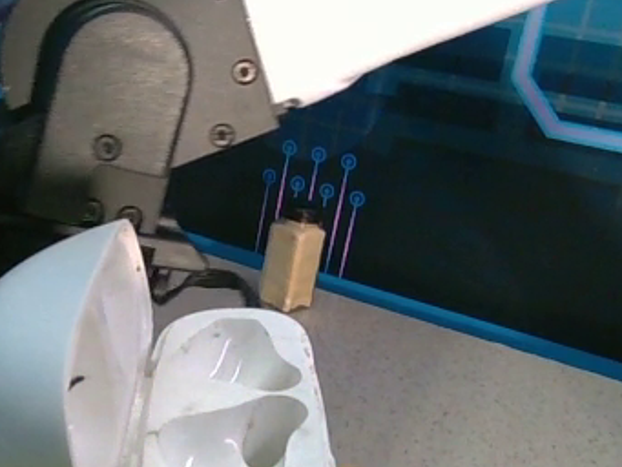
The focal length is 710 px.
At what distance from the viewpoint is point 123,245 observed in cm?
8.4

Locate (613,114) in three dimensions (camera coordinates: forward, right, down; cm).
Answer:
(72.0, 28.9, -11.4)

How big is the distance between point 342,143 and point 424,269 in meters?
0.169

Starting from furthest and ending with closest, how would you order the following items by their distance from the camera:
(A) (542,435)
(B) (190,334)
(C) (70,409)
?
(A) (542,435), (B) (190,334), (C) (70,409)

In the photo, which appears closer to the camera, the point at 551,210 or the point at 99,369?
the point at 99,369

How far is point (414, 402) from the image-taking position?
0.571 meters

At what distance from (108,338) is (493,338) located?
745mm

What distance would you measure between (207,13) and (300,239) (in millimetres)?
494

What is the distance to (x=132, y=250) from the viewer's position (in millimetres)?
89

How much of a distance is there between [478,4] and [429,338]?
1.735ft

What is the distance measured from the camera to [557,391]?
2.107 feet

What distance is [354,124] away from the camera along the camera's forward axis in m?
0.808

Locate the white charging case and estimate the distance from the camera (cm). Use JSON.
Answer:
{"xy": [227, 456], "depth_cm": 7.1}

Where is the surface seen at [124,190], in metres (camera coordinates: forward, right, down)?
(0.172, -0.046, -0.011)

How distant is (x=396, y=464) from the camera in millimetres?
483

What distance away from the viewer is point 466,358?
673mm

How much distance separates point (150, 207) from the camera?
176 mm
